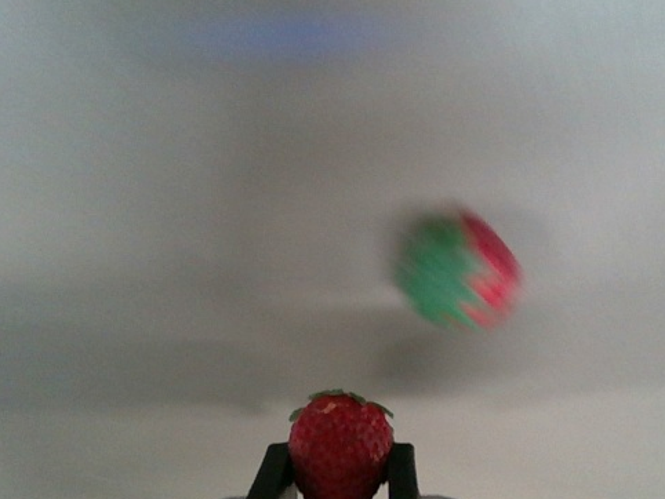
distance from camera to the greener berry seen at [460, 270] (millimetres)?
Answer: 148 mm
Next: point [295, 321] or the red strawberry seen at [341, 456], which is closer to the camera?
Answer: the red strawberry seen at [341, 456]
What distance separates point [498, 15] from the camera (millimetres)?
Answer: 136 mm
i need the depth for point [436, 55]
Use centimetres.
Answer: 14.2 cm
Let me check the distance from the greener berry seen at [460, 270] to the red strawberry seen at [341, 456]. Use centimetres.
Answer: 6.0 cm
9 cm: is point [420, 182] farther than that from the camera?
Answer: yep
